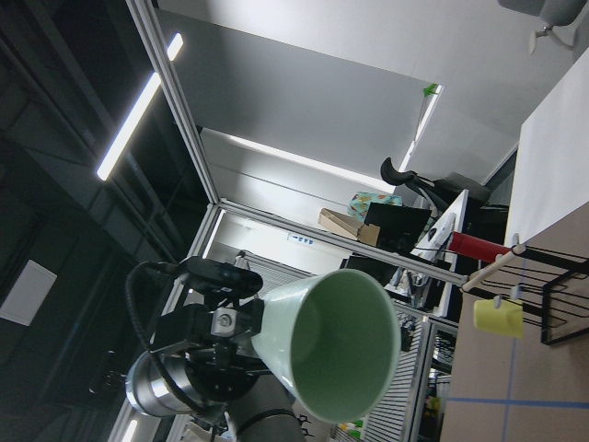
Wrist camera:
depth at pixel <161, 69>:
100.6 centimetres.
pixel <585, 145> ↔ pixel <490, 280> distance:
41.1 centimetres.
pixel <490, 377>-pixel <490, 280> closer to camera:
Pixel <490, 377>.
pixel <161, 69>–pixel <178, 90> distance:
7.6 centimetres.
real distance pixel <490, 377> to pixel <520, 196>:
48.4 centimetres.
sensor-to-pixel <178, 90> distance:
107.3 centimetres.
